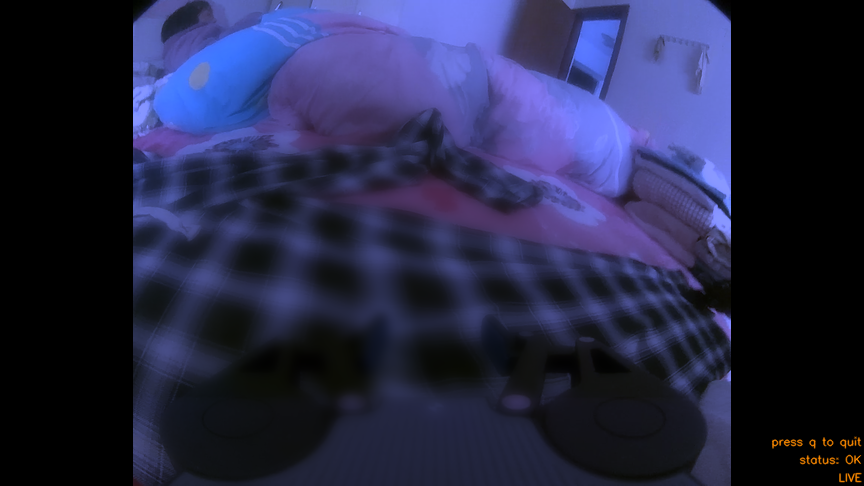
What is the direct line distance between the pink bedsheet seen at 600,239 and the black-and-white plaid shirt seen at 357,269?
402 mm
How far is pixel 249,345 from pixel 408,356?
87 mm
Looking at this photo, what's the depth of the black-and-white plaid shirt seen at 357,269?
193 mm
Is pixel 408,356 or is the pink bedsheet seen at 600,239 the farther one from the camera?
The pink bedsheet seen at 600,239
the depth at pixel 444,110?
507 mm
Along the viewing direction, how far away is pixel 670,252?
527 mm
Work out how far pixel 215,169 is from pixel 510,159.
605 mm
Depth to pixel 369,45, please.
415 mm
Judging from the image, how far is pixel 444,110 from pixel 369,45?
204 mm
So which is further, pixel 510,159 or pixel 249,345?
Pixel 510,159
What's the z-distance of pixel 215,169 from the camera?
231 mm
